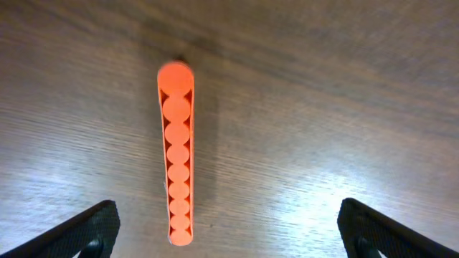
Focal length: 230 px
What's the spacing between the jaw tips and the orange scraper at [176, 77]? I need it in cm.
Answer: Approximately 7.2 centimetres.
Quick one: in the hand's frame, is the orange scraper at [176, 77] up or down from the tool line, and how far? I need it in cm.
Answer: 4.3 centimetres up.
